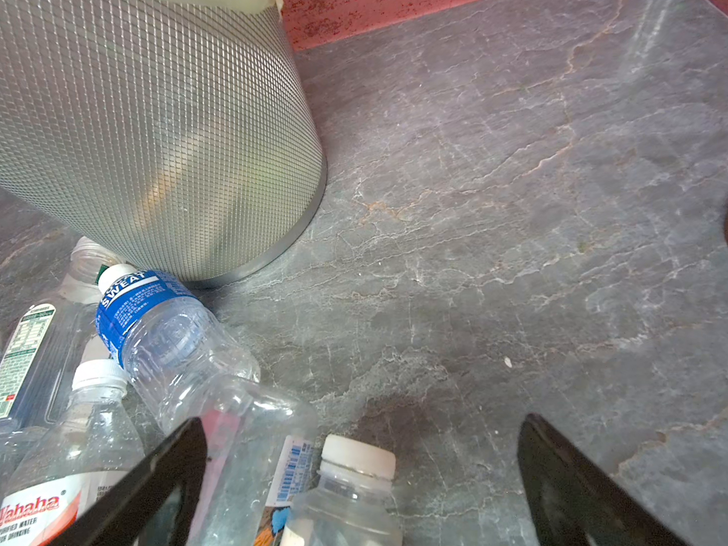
What lateral and vertical jog brings the TCP onto the line toward the white-capped bottle near (352, 502)? Answer in centimetres. Answer: Left 0.1 cm, then down 9.4 cm
Along the gripper's pointing direction, would the white-capped bottle near (352, 502) lie beyond a 6.5 cm advance? Write 1 for yes and 0 for no. Answer: 0
